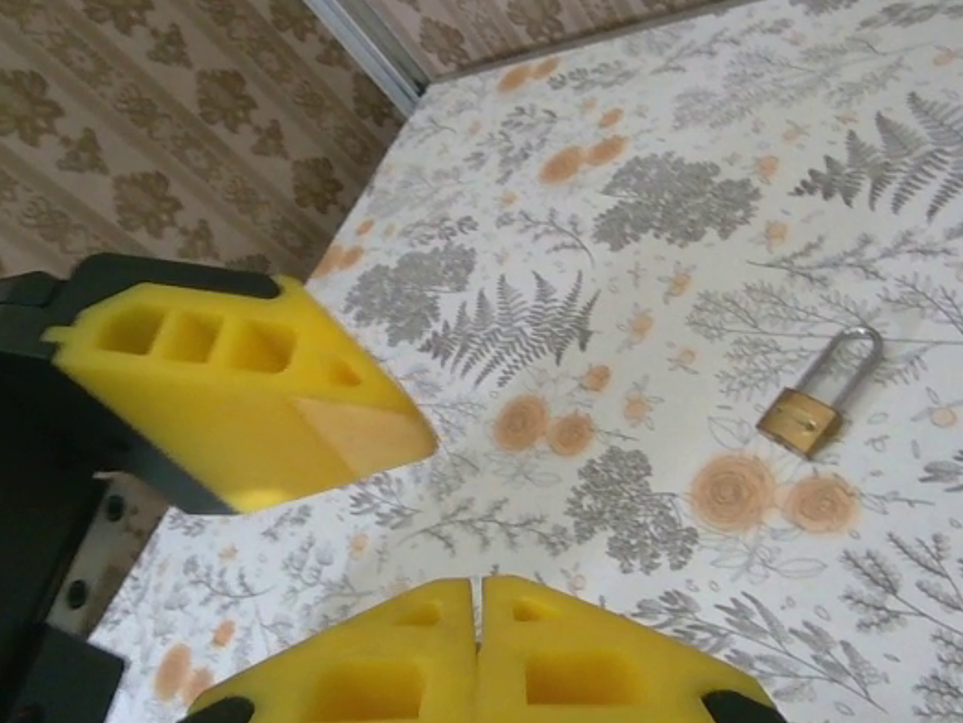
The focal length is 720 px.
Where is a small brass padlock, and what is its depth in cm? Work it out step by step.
Position in the image: (799, 421)
Endpoints: (780, 443), (880, 335)
Apparent size = sqrt((880 - 780)^2 + (443 - 335)^2) = 147 px
Physical size ≈ 7.2 cm
Distance = focal length * physical size / apparent size = 720 * 7.2 / 147 = 35.3 cm
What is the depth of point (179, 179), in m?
0.735
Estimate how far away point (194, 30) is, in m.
0.731
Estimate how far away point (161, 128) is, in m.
0.718
